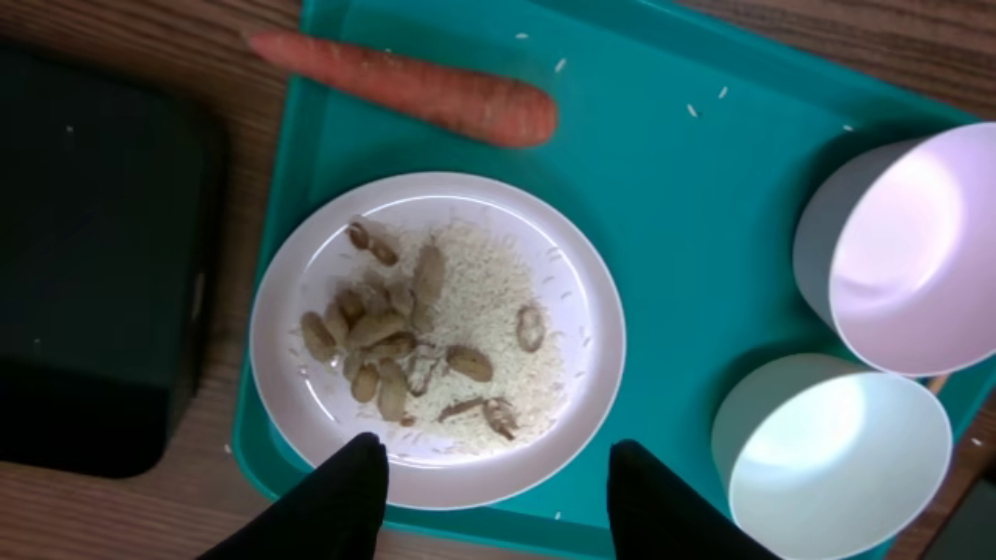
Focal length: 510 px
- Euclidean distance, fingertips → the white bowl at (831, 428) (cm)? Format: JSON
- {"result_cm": 29.8}
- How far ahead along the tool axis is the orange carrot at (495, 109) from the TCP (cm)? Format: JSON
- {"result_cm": 15.1}
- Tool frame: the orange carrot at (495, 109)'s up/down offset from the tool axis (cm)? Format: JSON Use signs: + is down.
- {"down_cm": -4.4}
